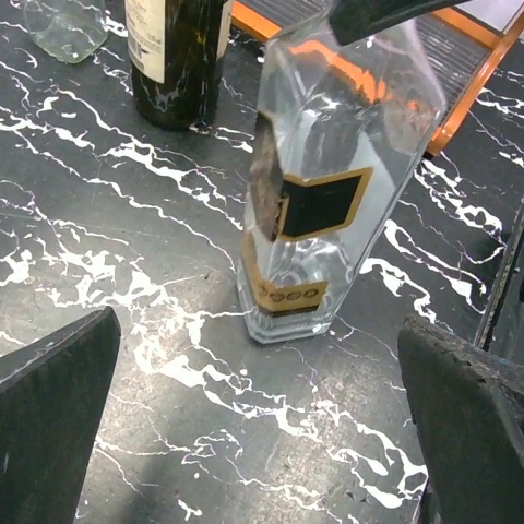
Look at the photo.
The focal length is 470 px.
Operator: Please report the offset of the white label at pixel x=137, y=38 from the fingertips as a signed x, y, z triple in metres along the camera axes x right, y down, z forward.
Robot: (-0.086, -0.178, 0.181)
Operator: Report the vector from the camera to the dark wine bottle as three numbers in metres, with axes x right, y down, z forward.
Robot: (-0.055, -0.158, 0.310)
